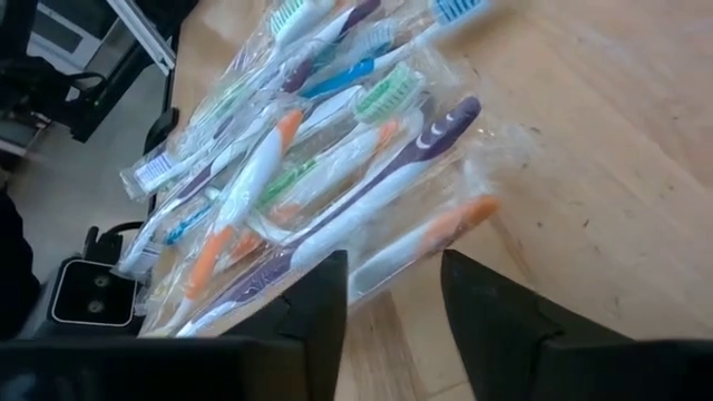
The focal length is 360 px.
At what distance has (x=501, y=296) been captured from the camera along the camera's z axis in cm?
7.3

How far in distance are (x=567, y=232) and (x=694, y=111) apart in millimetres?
42

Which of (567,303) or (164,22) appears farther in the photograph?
(164,22)

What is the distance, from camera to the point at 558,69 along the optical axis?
0.381 ft

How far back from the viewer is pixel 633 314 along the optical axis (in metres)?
0.083

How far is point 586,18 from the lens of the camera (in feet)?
0.377

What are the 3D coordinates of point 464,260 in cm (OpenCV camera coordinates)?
(2.8, 1.6, 9.5)

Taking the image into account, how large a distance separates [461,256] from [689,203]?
2.11 inches

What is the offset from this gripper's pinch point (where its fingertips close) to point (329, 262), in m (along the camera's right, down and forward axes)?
(-0.018, -0.003, -0.016)

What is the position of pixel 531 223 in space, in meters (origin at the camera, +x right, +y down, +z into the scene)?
(0.050, 0.006, 0.103)

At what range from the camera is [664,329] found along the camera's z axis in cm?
7.9

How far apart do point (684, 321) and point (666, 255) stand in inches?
0.57

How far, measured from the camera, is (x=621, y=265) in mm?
87

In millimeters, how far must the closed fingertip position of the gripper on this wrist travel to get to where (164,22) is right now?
521

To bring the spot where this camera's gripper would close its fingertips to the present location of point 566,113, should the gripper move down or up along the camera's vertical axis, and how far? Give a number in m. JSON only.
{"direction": "up", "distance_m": 0.045}

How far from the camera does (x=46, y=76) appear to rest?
21.43 inches

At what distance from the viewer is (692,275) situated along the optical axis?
0.079 m

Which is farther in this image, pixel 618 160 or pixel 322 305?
pixel 618 160

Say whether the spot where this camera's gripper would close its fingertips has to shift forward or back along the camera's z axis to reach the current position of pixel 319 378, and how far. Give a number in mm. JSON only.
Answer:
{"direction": "back", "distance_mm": 42}

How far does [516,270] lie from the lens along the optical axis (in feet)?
0.332

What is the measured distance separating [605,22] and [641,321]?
89 millimetres

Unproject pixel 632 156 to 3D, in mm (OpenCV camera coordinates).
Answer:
(72, -12, 94)

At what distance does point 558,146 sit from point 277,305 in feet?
0.301

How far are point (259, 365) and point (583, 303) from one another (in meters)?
0.083

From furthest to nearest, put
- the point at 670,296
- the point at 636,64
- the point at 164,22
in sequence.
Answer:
the point at 164,22
the point at 636,64
the point at 670,296

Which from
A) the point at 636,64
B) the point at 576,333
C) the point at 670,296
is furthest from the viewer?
the point at 636,64

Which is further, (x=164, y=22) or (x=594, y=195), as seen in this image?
(x=164, y=22)
